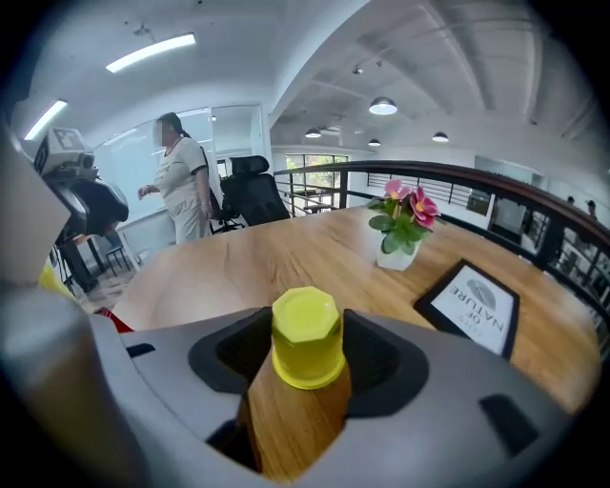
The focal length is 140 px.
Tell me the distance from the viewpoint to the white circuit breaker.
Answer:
I can't see the white circuit breaker here.
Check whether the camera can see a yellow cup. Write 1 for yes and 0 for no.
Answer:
1
